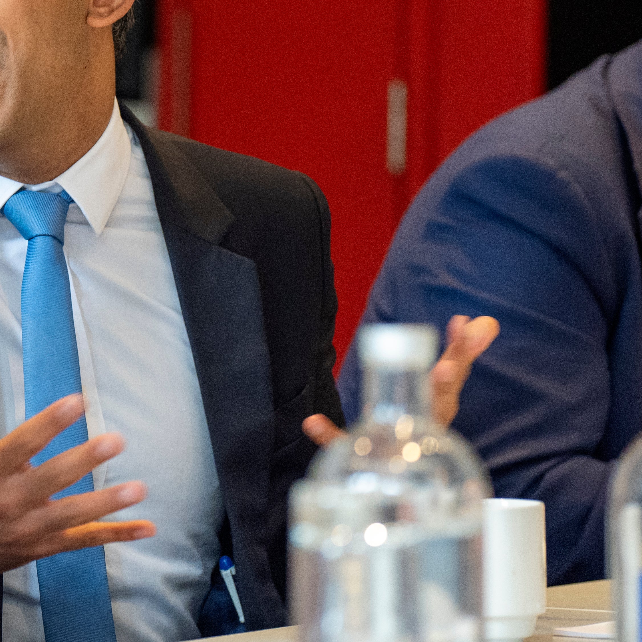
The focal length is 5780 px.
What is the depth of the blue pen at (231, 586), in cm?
365.6
